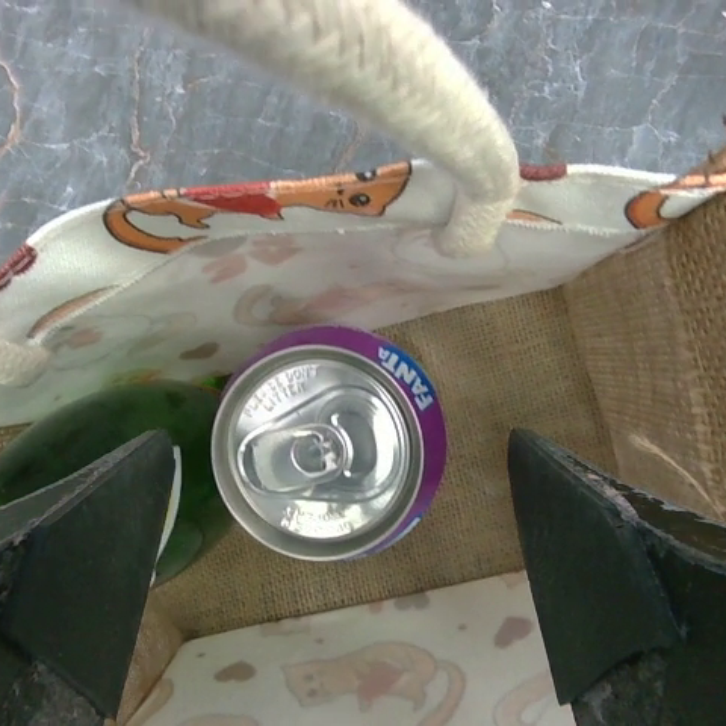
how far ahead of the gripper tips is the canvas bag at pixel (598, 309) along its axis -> 4.8 centimetres more.
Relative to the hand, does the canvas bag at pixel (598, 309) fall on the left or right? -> For the canvas bag at pixel (598, 309), it's right.
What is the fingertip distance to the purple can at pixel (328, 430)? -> About 0.3 centimetres straight-line.
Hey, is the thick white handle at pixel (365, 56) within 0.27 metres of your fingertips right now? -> Yes
